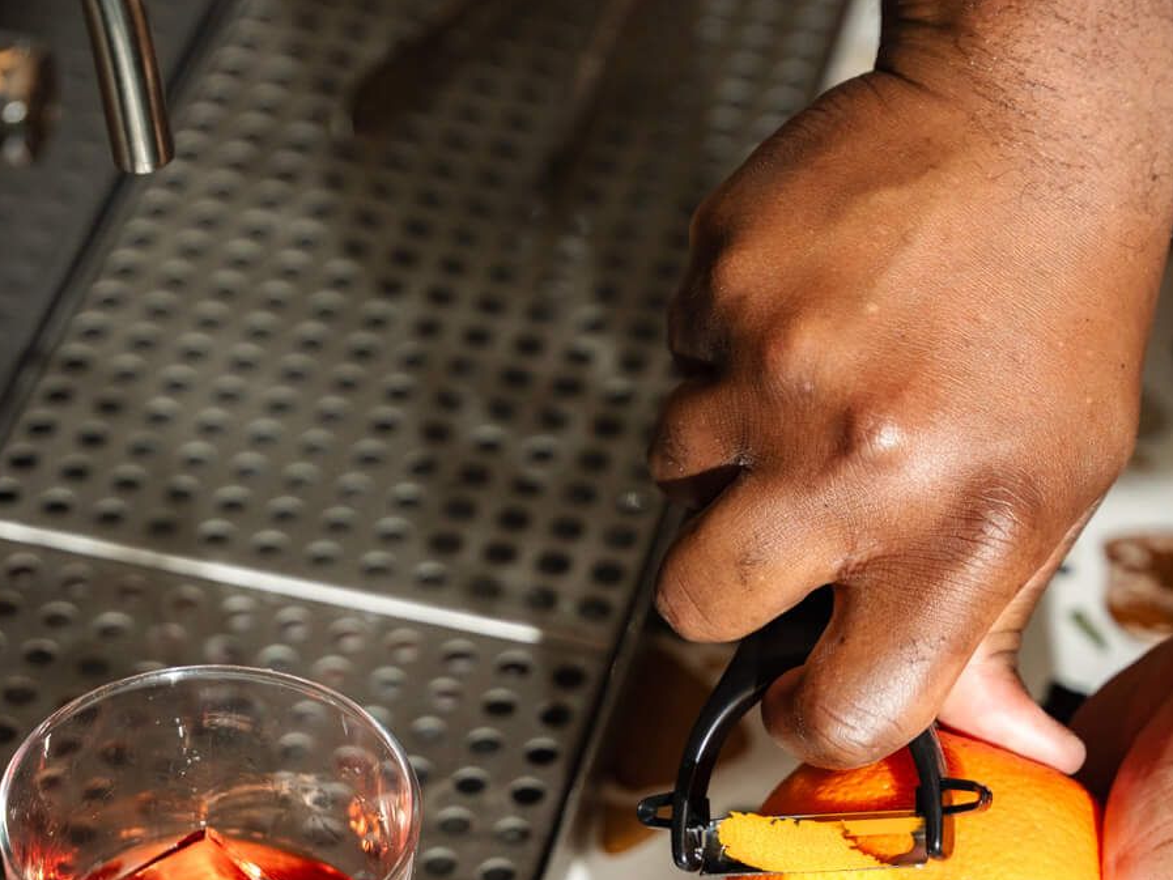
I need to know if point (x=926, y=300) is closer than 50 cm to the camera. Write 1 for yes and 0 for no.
0

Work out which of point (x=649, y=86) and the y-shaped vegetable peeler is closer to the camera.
The y-shaped vegetable peeler.

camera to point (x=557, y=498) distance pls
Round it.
88 cm.

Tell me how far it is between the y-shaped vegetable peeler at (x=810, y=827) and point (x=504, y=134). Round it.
30 cm.

